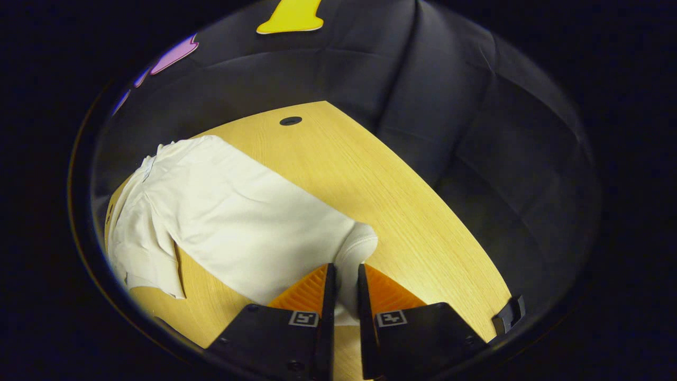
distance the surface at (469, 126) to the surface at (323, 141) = 385 millimetres
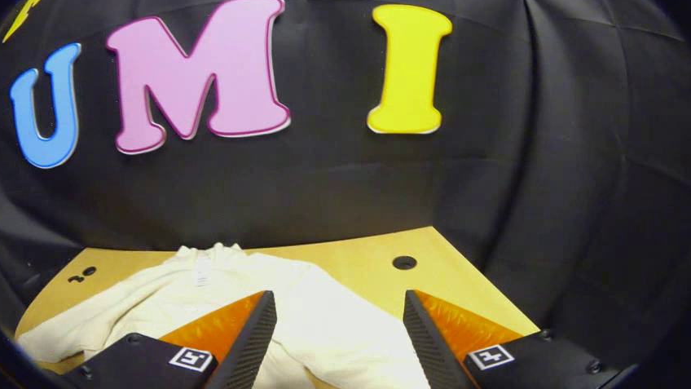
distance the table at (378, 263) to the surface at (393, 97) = 393 millimetres
